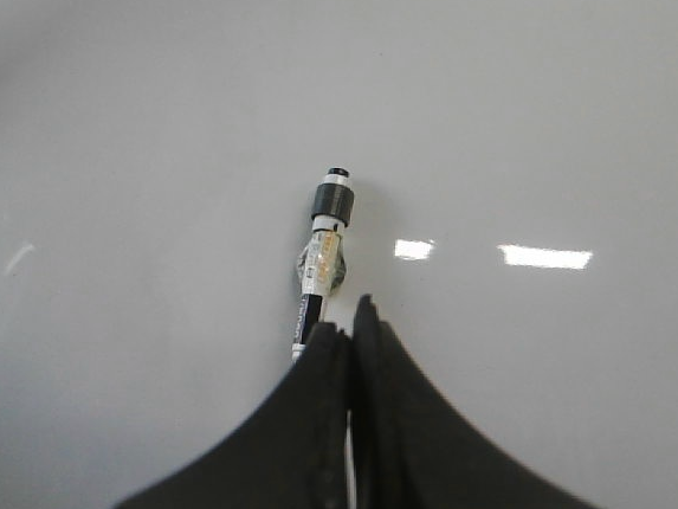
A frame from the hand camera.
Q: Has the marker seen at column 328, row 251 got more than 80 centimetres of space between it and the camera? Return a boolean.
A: false
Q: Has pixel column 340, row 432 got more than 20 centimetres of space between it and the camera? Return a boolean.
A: false
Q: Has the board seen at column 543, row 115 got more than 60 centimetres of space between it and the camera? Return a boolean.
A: false
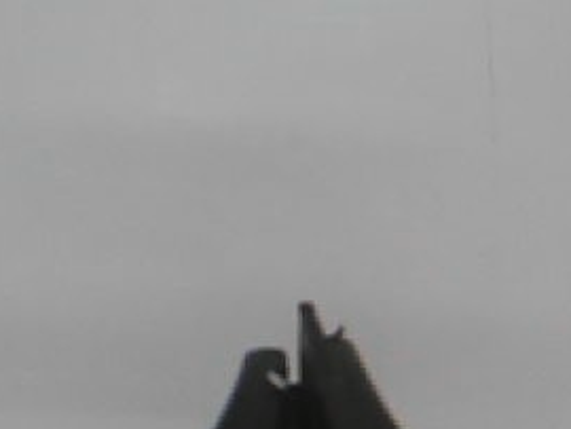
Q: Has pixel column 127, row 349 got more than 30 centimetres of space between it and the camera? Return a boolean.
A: true
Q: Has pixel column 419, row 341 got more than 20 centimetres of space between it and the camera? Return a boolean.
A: true
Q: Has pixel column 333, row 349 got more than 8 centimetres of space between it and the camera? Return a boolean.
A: true
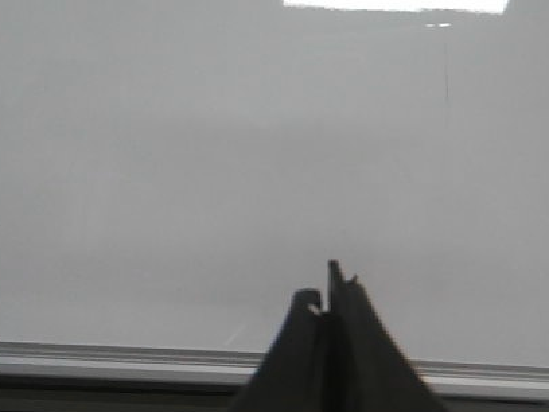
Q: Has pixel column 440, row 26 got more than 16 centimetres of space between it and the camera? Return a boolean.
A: true
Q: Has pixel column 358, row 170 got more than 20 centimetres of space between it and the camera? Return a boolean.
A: true
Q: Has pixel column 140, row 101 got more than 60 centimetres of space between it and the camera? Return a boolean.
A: false
